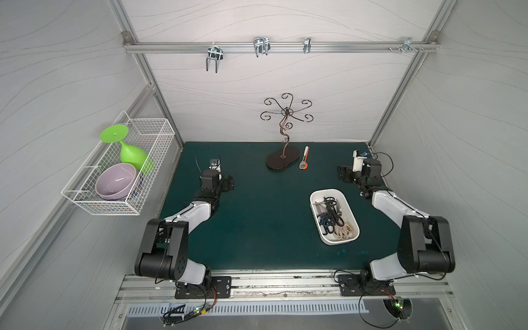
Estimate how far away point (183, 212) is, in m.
0.56
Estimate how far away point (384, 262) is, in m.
0.60
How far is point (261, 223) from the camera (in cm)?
92.4
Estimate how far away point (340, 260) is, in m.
0.83
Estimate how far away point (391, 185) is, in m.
1.10
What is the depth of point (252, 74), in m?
0.94
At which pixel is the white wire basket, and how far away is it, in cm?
(150, 136), 82.2 cm
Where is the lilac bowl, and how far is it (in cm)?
(120, 178), 64.5 cm
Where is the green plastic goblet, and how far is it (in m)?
(130, 154), 0.646 m
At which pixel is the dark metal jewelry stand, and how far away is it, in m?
(286, 113), 0.923 m
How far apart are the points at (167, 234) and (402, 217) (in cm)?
57.4
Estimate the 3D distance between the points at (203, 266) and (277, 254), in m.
0.31
